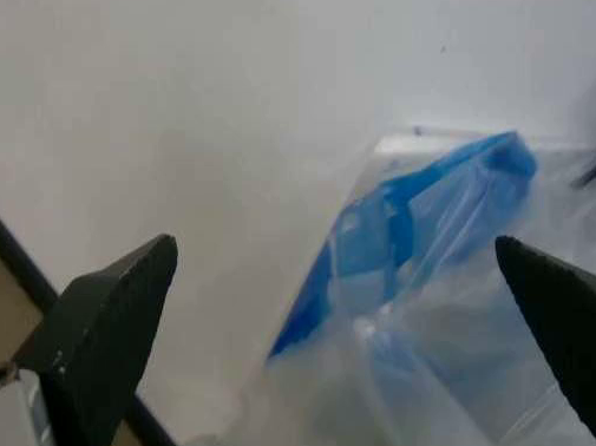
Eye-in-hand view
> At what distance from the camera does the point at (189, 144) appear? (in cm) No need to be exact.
Approximately 41 cm.
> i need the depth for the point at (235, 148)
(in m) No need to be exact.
Close to 0.39 m.
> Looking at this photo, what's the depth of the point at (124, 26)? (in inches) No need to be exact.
Depth: 16 in.
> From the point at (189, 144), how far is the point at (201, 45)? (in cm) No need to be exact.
Close to 8 cm.
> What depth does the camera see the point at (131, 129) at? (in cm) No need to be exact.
Its depth is about 44 cm.
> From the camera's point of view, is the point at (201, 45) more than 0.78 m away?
No.
